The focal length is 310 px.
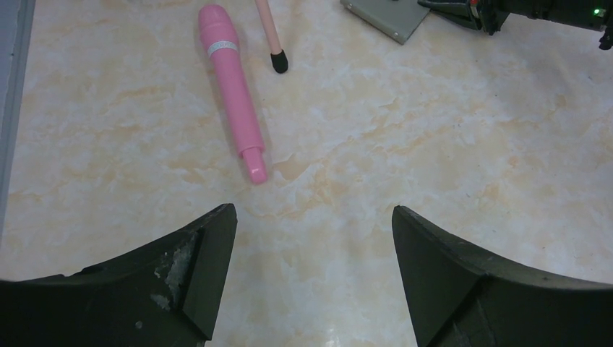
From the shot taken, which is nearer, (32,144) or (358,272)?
(358,272)

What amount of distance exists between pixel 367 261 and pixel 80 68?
439mm

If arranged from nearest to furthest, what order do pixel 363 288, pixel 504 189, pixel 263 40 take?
1. pixel 363 288
2. pixel 504 189
3. pixel 263 40

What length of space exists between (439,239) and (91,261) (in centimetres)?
36.8

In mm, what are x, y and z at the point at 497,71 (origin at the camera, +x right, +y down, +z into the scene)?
(243, -134, 404)

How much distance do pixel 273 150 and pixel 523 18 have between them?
0.40 meters

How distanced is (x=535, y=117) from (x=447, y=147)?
122 mm

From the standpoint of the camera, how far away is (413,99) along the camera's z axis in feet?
1.28

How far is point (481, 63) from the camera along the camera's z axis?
40.8cm

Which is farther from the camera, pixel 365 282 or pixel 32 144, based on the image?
pixel 32 144

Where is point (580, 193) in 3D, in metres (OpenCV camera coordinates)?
(0.307, 0.023, 0.353)

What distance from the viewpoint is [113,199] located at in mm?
352

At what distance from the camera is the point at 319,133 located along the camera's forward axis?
377 mm

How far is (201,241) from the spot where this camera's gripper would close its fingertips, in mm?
58

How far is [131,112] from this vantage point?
387mm

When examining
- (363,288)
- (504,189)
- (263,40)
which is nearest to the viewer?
(363,288)

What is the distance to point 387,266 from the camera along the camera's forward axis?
0.33 meters

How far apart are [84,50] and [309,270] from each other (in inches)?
16.37

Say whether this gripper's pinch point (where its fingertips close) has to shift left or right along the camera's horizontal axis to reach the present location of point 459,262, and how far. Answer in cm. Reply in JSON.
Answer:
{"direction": "right", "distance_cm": 3.8}

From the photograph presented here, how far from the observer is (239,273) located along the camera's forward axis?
327 mm

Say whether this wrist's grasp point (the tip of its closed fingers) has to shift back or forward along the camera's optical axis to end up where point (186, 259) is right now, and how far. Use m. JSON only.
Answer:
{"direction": "back", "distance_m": 0.057}

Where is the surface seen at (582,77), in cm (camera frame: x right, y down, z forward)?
(35.1, -12.5, 40.1)

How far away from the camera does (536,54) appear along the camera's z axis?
1.354 ft

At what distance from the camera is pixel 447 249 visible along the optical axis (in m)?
0.09

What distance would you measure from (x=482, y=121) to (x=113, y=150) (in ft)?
1.48

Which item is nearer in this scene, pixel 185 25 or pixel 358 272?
pixel 358 272

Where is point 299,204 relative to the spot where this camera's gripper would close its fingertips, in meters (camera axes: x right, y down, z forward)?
(-0.013, 0.015, 0.201)
